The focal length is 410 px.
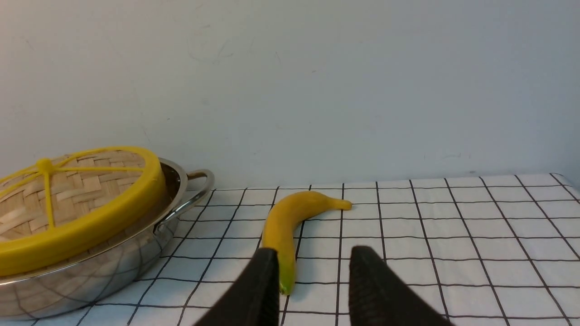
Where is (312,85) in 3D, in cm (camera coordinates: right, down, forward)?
(1.8, -11.4, 55.2)

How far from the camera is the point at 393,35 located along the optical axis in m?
0.517

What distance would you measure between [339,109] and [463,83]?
0.538 feet

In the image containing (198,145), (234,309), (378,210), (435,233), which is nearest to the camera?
(234,309)

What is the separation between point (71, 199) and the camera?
402 mm

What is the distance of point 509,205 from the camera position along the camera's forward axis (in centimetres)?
51.0

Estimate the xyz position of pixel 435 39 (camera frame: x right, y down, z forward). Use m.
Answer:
(0.171, -0.164, 0.516)

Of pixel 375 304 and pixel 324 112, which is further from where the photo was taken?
pixel 324 112

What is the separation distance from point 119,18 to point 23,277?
0.345 meters

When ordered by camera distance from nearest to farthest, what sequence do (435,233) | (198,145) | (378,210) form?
(435,233) → (378,210) → (198,145)

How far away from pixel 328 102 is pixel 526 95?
0.257m

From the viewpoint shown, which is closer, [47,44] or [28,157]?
[47,44]

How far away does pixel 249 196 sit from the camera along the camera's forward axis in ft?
1.933

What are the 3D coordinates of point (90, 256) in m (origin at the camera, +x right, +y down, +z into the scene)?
(-0.179, 0.074, 0.355)

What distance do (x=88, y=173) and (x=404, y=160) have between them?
0.405 metres

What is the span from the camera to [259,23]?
0.523 meters

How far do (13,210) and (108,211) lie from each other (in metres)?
0.094

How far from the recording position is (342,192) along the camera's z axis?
580 mm

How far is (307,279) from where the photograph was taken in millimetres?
414

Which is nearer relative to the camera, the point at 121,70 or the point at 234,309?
the point at 234,309

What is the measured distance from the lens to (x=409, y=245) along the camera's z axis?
17.78 inches

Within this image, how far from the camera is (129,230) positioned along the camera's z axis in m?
0.406

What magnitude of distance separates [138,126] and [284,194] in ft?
0.761
